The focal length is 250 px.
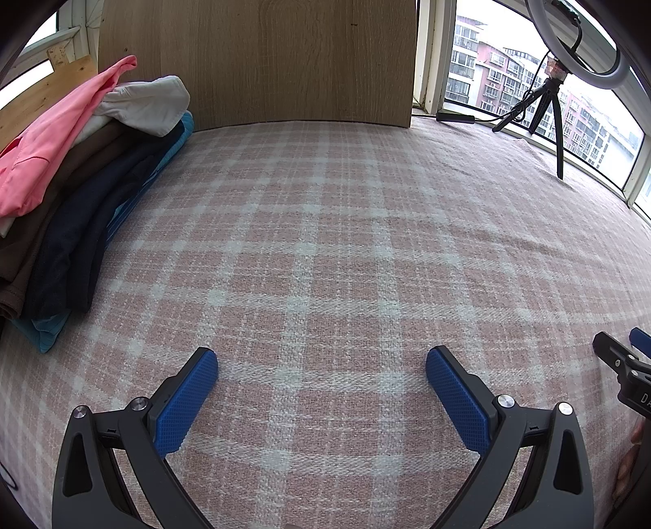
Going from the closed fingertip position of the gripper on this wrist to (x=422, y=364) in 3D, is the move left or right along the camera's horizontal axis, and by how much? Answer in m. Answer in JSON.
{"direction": "right", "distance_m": 0.049}

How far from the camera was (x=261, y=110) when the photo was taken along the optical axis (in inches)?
11.53

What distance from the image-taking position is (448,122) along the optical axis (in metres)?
0.338

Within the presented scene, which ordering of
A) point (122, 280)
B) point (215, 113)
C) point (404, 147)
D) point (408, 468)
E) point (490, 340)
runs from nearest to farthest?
1. point (408, 468)
2. point (490, 340)
3. point (122, 280)
4. point (404, 147)
5. point (215, 113)

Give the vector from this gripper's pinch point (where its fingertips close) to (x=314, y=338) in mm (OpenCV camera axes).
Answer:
(-3, -4, -11)

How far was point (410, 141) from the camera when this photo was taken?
0.263 m

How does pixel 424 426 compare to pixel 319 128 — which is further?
pixel 319 128

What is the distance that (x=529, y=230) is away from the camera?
0.562ft

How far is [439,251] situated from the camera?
0.153 metres

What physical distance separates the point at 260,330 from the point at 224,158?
0.681 ft

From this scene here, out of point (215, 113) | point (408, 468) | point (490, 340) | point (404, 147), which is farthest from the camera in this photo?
point (215, 113)

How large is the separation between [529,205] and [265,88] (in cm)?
36.4

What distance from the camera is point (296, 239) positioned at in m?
0.160

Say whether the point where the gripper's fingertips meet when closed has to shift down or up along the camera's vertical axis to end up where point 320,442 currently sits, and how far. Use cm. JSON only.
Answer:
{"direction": "down", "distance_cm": 3.6}

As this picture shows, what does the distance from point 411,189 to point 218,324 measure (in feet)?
0.592

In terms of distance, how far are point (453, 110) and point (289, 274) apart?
1.532 feet

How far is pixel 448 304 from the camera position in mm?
129

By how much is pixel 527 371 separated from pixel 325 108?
1.172 ft

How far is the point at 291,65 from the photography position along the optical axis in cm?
24.6

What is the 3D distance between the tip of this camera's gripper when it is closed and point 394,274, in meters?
0.056

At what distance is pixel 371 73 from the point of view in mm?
246

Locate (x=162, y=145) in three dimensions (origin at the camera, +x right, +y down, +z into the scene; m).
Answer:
(-0.172, -0.140, 0.204)

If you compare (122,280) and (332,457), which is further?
(122,280)

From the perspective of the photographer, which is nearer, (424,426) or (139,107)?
(424,426)

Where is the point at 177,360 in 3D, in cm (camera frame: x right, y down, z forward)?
(-7.5, 4.5, 11.0)

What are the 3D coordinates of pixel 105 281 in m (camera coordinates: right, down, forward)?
(-0.167, 0.005, 0.141)

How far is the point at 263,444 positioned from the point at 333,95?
36.6cm
